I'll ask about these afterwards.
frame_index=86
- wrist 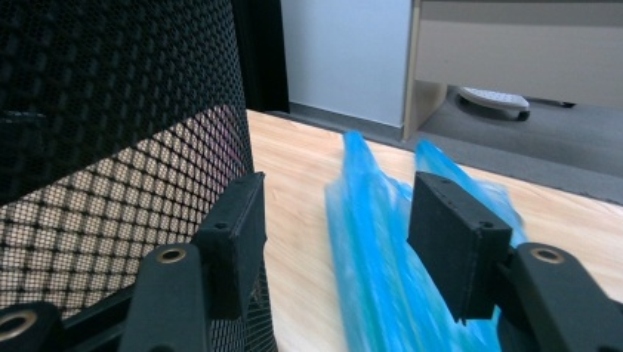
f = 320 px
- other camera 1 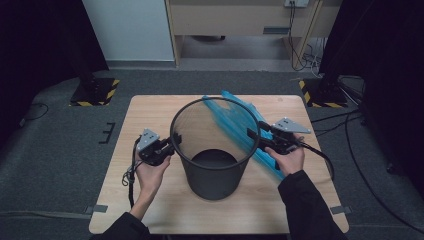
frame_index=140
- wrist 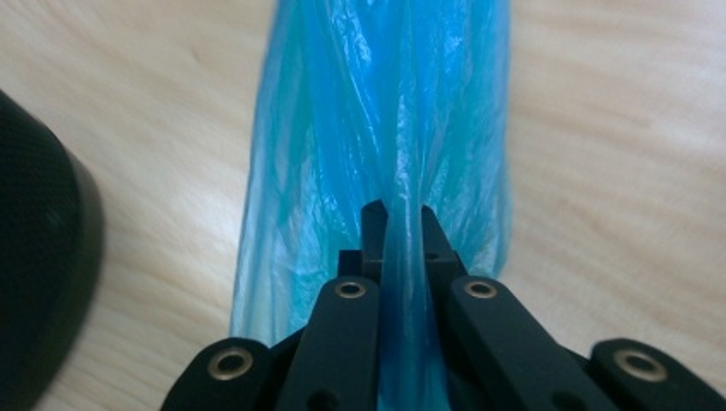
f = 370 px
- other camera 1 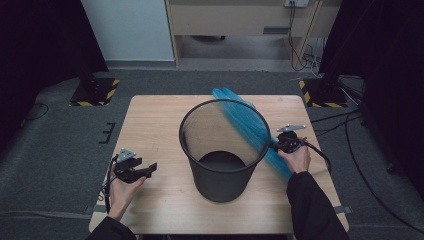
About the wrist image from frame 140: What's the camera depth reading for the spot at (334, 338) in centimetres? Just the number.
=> 5.8
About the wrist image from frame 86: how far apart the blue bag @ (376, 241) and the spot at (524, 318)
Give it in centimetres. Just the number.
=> 26.1
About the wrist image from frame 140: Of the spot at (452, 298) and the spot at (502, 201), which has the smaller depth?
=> spot at (452, 298)
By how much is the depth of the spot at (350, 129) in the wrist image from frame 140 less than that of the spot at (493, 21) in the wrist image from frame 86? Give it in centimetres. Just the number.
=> 100.6
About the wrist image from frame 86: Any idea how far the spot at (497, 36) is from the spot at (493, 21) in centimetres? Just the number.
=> 5.6
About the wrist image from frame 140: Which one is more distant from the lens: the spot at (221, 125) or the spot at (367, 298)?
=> spot at (221, 125)
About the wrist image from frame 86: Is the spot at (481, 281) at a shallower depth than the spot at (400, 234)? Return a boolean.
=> True
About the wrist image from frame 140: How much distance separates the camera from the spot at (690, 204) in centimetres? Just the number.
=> 15.5
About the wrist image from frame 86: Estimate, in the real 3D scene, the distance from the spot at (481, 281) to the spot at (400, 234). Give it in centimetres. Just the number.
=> 26.6
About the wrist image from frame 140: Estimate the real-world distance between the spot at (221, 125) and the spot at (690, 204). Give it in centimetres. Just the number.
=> 21.4
